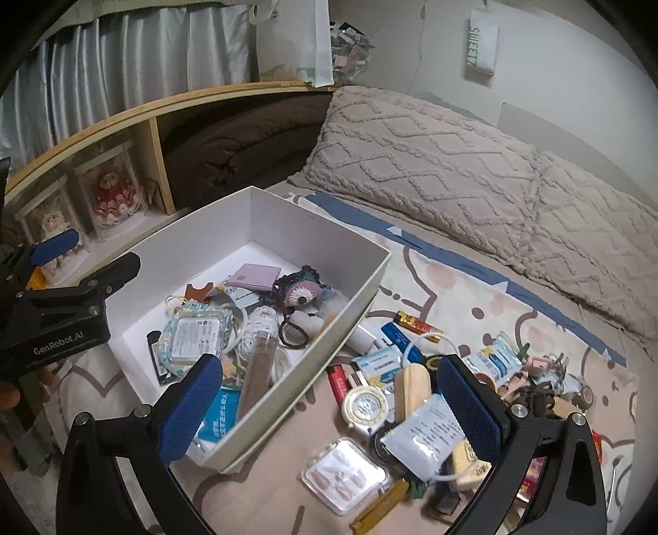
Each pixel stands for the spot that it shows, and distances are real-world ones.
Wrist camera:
The distance from pixel (475, 186) to pixel (458, 477) is 60.6 centimetres.
The distance from pixel (181, 435) to pixel (487, 215) is 66.7 centimetres.
The distance from pixel (239, 303) to pixel (522, 266) is 61.5 centimetres.
Out of pixel (475, 186) and pixel (181, 435), closest to the camera is pixel (181, 435).
